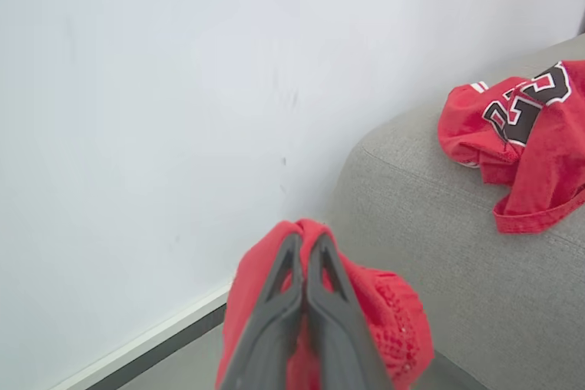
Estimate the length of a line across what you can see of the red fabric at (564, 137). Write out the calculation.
Real size: about 13.1 cm
Endpoints: (548, 69), (581, 204)
Size in the image = sqrt((581 - 548)^2 + (204 - 69)^2) = 139 px
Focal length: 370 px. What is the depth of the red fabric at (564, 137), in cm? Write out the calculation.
Depth = focal length * real size / size in the image = 370 * 13.1 / 139 = 34.9 cm
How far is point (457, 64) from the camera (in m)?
0.805
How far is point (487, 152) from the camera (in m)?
0.352
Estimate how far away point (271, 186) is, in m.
0.601
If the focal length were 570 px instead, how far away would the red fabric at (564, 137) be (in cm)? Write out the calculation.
Depth = focal length * real size / size in the image = 570 * 13.1 / 139 = 53.7 cm
